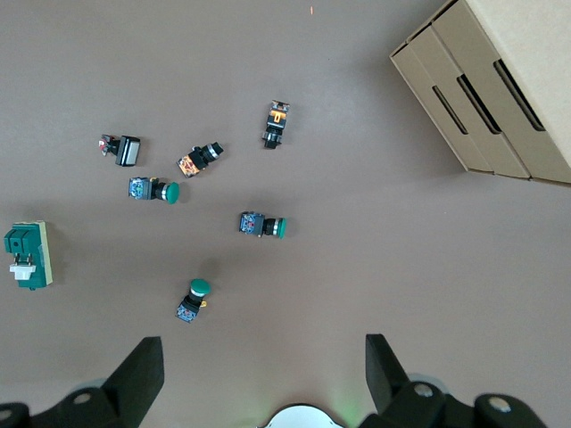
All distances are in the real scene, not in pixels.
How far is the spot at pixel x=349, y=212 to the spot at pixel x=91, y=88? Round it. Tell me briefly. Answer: Around 19 inches, point to point.
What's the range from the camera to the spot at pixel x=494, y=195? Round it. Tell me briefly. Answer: 24 inches.
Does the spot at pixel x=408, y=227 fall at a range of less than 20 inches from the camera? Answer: no
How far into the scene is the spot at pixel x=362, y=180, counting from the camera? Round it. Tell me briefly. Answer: 24 inches.
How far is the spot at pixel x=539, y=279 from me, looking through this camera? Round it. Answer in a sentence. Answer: It's about 25 inches away.
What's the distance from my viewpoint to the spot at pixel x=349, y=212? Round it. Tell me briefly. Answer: 25 inches.
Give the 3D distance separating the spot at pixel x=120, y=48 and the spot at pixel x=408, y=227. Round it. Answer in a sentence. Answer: It's about 23 inches.
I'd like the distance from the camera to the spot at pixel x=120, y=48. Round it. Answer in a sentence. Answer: Its depth is about 22 inches.
